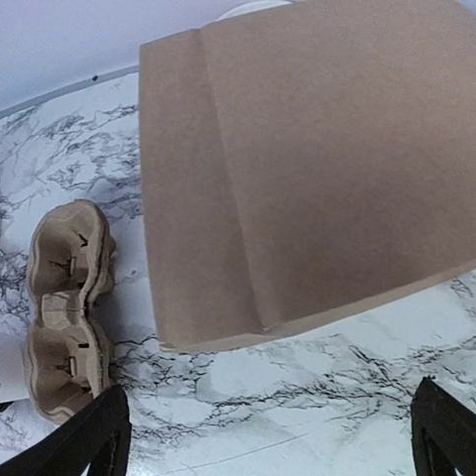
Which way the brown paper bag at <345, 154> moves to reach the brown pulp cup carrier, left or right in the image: left.
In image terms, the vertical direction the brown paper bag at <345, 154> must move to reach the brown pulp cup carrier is down.
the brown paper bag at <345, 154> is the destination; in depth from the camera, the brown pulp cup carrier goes closer
